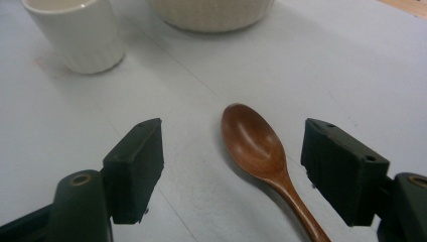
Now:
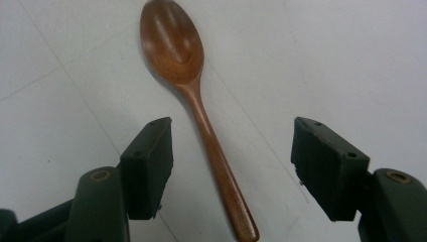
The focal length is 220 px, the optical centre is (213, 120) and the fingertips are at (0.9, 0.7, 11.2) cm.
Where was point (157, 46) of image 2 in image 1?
[241, 144]
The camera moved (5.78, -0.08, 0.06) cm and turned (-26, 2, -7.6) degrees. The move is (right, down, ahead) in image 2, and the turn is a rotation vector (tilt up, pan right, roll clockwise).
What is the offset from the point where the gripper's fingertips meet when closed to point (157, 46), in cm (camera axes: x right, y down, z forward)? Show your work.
Same point in image 1: (241, 144)
Lens distortion: small
With the camera's turn undone = (241, 144) rotated by (26, -2, 7.6) degrees = (238, 45)
Parallax in x = 238 - 157 = 81 px
Pixels from centre = 238 - 213 = 25 px
Depth = (focal length * move right - pixels from centre * move ahead) / parallax = (220 * 5.78 - 25 * 0.06) / 81 = (1271.6 - 1.5) / 81 = 1270.1 / 81 = 15.7 cm
Right of the camera = (x - centre x) * depth / focal length = (157 - 213) * 15.7 / 220 = -4.0 cm
Down from the camera = (y - centre y) * depth / focal length = (46 - 120) * 15.7 / 220 = -5.3 cm
From the fingertips = (right, down, depth) - fingertips = (-4.0, -5.3, 15.7) - (0.9, 0.7, 11.2) = (-4.9, -6.0, 4.5) cm
Is that point where the fingertips would close? no
